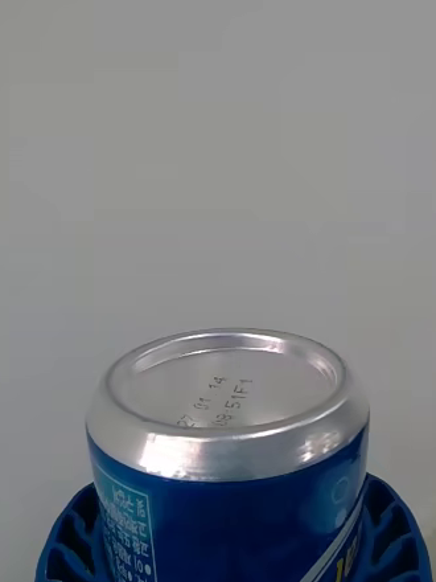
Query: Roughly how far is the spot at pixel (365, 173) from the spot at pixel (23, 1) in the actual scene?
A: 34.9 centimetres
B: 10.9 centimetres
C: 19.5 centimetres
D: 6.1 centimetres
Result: C
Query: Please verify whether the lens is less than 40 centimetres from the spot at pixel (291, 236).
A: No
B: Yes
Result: B
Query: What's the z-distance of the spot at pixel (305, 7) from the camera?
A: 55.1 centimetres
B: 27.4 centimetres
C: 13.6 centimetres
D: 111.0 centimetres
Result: B
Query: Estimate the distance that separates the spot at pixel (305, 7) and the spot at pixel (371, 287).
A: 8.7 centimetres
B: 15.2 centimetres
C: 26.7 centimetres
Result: B
